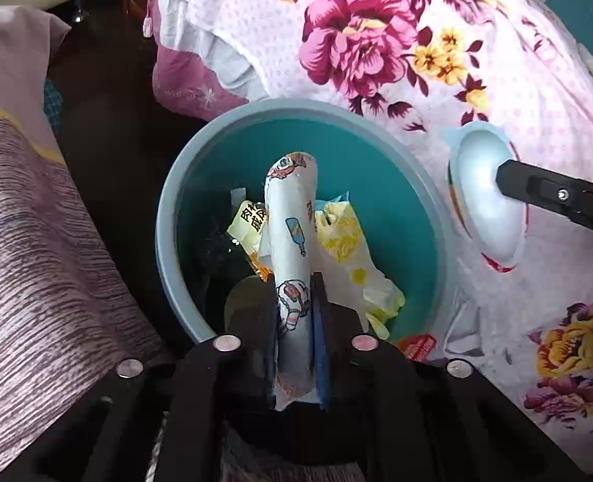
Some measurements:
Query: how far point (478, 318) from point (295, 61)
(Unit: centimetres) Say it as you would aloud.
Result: Thirty-four centimetres
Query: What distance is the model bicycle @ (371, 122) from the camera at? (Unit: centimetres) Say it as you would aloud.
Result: Not visible
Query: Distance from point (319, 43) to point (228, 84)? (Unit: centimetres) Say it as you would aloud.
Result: Twenty centimetres
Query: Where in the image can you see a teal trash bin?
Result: (422, 201)
